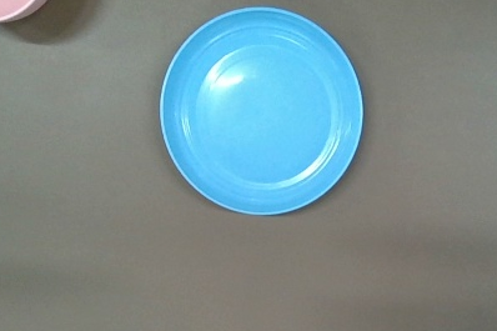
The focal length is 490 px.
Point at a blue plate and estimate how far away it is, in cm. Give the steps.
Location: (260, 110)
Edges: (260, 8), (260, 215)
Apparent size = 215 - 8 = 207 px
Physical size ≈ 20.0 cm
Distance = focal length × physical size / apparent size = 490 × 20.0 / 207 = 47.3 cm
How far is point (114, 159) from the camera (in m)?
0.506
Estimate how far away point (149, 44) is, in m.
0.481
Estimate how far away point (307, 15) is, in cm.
47.5
